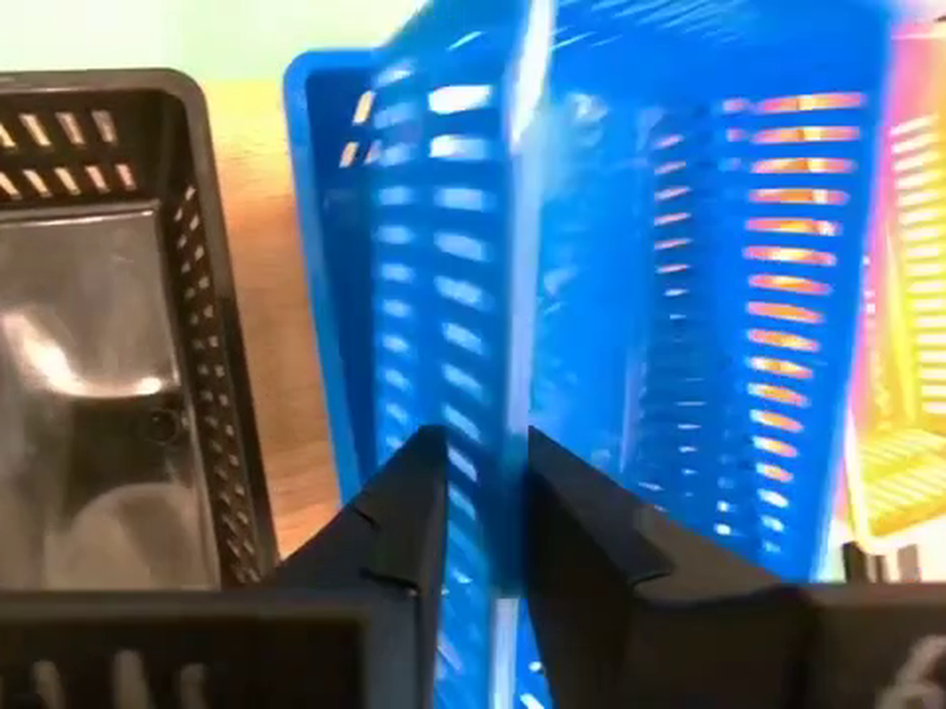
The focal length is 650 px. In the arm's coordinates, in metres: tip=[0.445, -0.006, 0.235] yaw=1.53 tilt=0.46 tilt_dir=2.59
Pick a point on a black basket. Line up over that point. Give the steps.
Black basket: pixel (2, 186)
Spot straight below the gripper: (391, 423)
Gap right in the image ≈ -0.102 m
Gap up in the image ≈ 0.061 m
Image right, in the arm's axes = (cos(yaw), sin(yaw)) = (cos(1.53), sin(1.53)) = (0.041, 0.999)
Image up, in the arm's axes = (-sin(yaw), cos(yaw)) = (-0.999, 0.041)
Move = gap right · image right + gap up · image up = -0.102 · (0.041, 0.999) + 0.061 · (-0.999, 0.041) = (-0.065, -0.099) m
New position = tip + move = (0.445, -0.006) + (-0.065, -0.099) = (0.380, -0.105) m
Distance to move = √((-0.065)² + (-0.099)²) = 0.118 m
Lined up already (within 0.02 m)? 0.118 ≥ 0.02, so no
